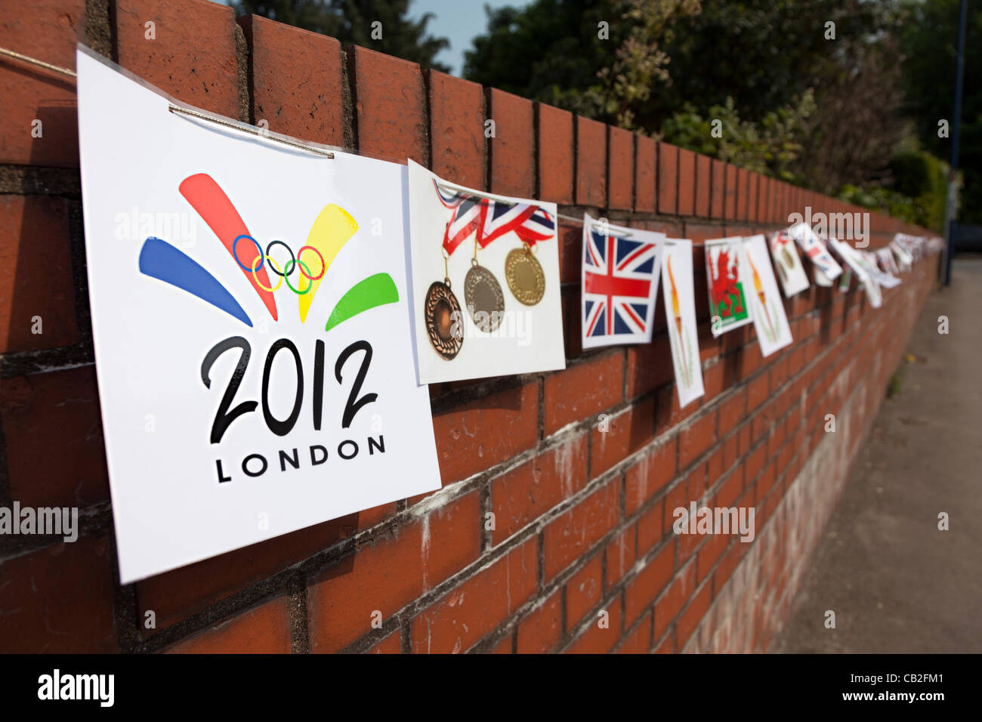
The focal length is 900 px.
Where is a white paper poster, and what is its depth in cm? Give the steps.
Location: (242, 330)
Edge pixels: (159, 94), (293, 526)
Apparent size = sqrt((293 - 159)^2 + (526 - 94)^2) = 452 px
Physical size ≈ 23.9 cm
Depth = focal length * physical size / apparent size = 900 * 23.9 / 452 = 47.6 cm
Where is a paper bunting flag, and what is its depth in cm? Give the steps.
Location: (482, 282)
Edge pixels: (457, 186), (506, 374)
Apparent size = sqrt((506 - 457)^2 + (374 - 186)^2) = 194 px
Physical size ≈ 14.3 cm
Depth = focal length * physical size / apparent size = 900 * 14.3 / 194 = 66.3 cm
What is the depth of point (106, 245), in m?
0.42
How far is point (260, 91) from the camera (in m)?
0.51
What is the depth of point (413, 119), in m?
0.61
